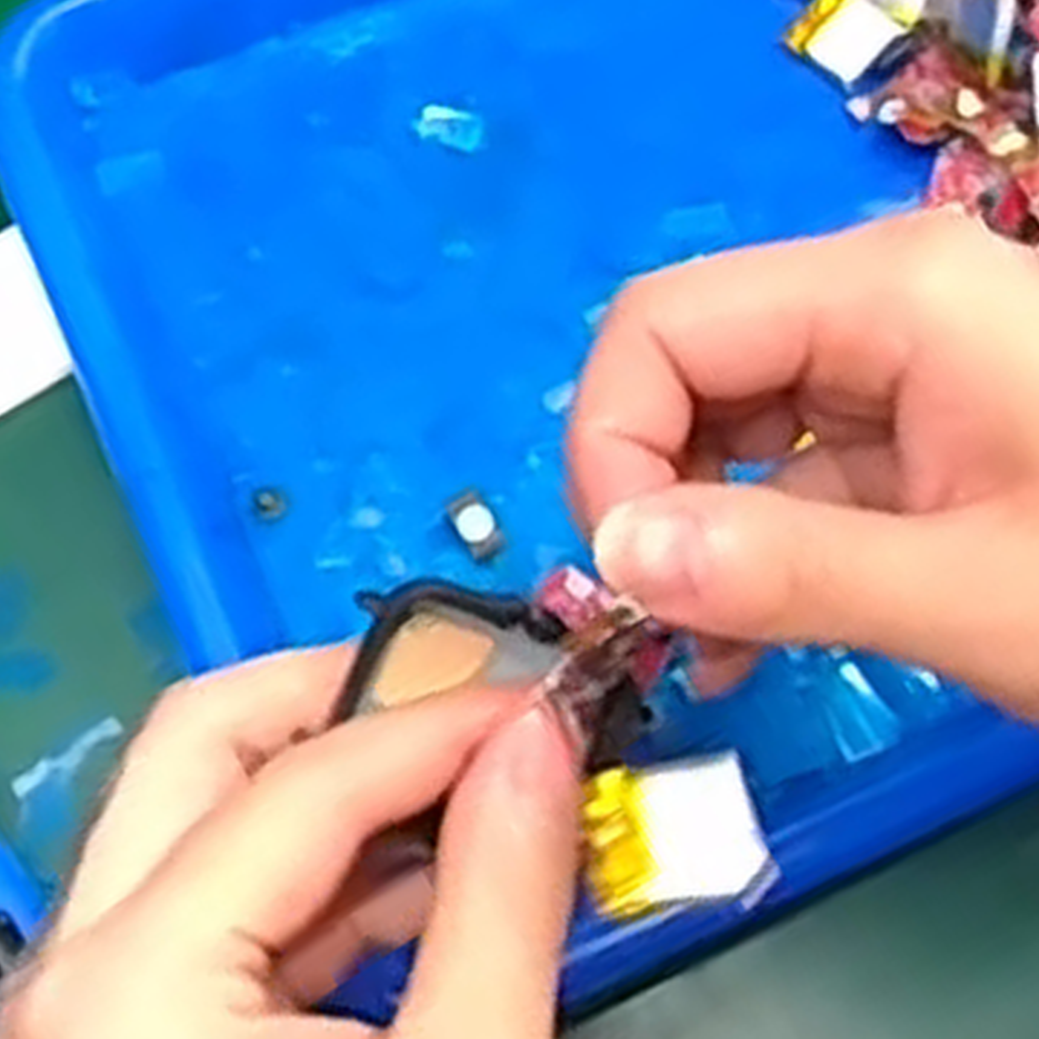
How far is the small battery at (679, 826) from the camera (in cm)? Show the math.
Edge pixels: (582, 869), (765, 833)
Physical size ~ 2.5 cm
Size in pixels = sqrt((765 - 582)**2 + (869 - 833)**2) = 187 px
Focal length ~ 1910 px
Distance = focal length * physical size / size in pixels = 1910 * 2.5 / 187 = 25.5 cm
